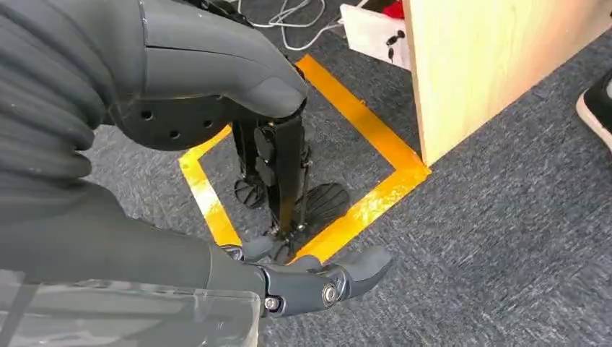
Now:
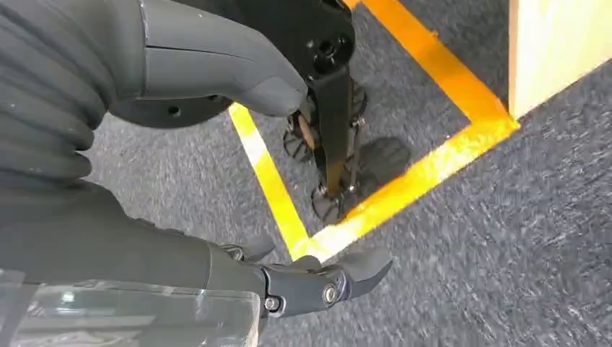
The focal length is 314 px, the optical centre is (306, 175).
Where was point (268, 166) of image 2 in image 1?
[218, 214]
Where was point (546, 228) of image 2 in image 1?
[459, 250]
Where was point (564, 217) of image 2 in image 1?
[470, 241]
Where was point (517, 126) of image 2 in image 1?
[430, 172]
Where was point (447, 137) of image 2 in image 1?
[378, 182]
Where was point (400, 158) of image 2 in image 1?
[341, 201]
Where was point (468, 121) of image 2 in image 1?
[394, 169]
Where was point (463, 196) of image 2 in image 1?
[394, 229]
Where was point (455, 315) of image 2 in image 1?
[397, 335]
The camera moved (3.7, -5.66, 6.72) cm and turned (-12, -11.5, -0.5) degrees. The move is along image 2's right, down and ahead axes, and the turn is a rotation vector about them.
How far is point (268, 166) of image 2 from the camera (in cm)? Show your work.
Same point in image 1: (218, 214)
Lens distortion: small
With the camera's turn undone = (218, 214) rotated by (12, 11.5, 0.5) degrees = (284, 147)
Disparity in y = 147 − 166 = -19 px
Pixels from centre = 147 − 175 = -28 px
Depth = (focal length × move down − pixels from centre × move ahead) ÷ disparity = (314 × (-5.66) − (-28) × 6.72) ÷ (-19) = (-1777.24 − (-188.16)) ÷ (-19) = -1589.08 ÷ (-19) = 83.6 cm
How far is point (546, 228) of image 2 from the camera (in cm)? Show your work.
Same point in image 1: (459, 250)
Lens distortion: small
With the camera's turn undone = (459, 250) rotated by (12, 11.5, 0.5) degrees = (540, 190)
Disparity in y = 190 − 228 = -38 px
Pixels from centre = 190 − 175 = 15 px
Depth = (focal length × move down − pixels from centre × move ahead) ÷ disparity = (314 × (-5.66) − 15 × 6.72) ÷ (-38) = (-1777.24 − 100.8) ÷ (-38) = -1878.04 ÷ (-38) = 49.4 cm
